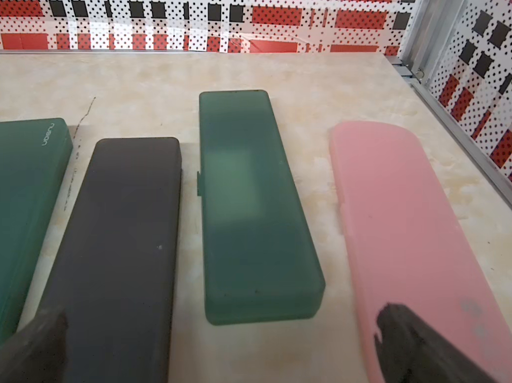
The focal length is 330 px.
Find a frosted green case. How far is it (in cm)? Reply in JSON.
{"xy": [254, 208], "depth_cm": 23.0}
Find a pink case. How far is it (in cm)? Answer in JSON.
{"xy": [403, 224], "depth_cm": 25.2}
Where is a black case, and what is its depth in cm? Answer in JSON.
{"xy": [120, 265], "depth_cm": 19.8}
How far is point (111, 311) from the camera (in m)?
0.18
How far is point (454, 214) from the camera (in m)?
0.25
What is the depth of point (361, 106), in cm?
37.8
